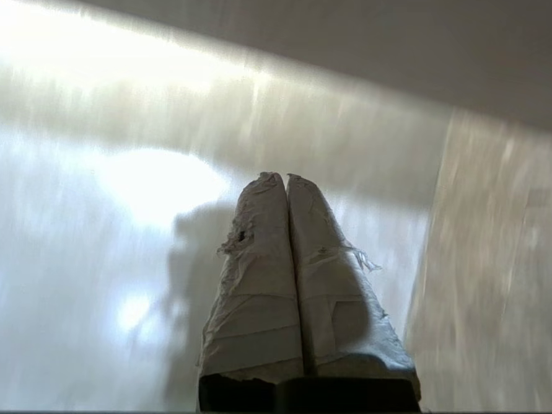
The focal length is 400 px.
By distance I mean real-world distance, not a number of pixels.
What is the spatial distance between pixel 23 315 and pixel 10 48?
287mm

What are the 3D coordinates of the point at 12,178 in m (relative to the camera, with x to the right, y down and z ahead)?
(-0.282, -0.031, 0.408)

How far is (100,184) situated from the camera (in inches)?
16.90

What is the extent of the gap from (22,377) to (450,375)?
0.47m

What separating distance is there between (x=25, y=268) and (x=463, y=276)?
477mm

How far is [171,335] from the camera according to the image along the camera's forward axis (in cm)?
45.6

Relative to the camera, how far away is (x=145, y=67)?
438mm

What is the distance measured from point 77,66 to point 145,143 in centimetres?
10.9

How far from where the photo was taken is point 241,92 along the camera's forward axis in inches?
18.43

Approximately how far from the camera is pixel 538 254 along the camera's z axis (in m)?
0.37

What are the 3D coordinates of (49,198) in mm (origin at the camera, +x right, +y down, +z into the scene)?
(-246, -9, 417)

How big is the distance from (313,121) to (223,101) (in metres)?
0.11

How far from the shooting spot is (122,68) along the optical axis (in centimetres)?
43.2

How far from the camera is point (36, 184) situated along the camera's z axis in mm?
414

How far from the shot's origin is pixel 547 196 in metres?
0.37

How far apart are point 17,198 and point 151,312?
0.627 feet

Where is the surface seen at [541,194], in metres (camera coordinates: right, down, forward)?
(0.239, -0.011, 0.376)

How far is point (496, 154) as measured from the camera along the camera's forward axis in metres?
0.44

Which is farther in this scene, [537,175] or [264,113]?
[264,113]
